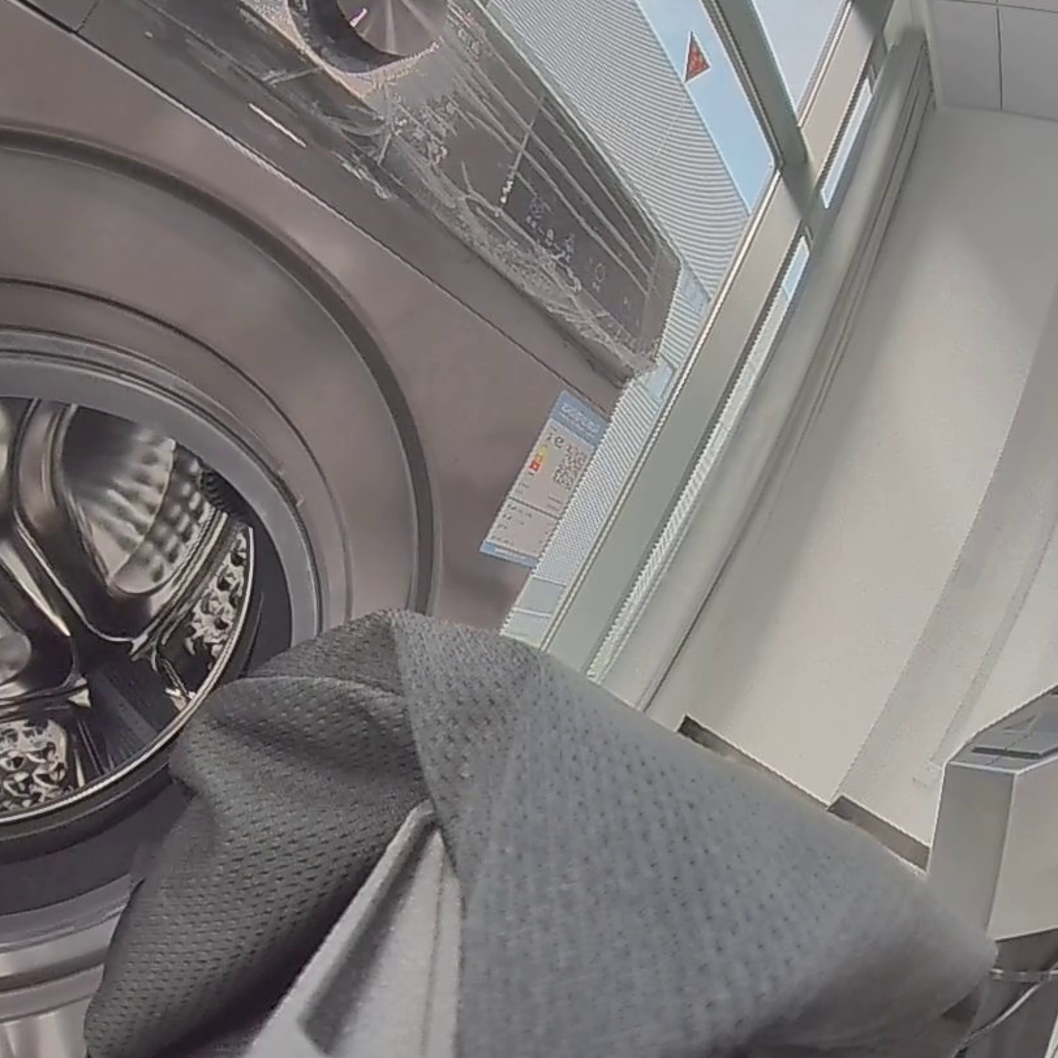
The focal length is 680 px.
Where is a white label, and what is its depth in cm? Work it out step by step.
Position in the image: (566, 444)
Opposite edges: (507, 559), (587, 405)
Span in the image = sqrt((587 - 507)**2 + (559 - 405)**2) = 174 px
Real span ~ 10.9 cm
Depth = focal length * real span / span in the image = 680 * 10.9 / 174 = 42.6 cm
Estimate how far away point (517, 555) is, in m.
0.431
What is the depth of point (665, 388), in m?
2.123
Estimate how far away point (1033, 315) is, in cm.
206.6
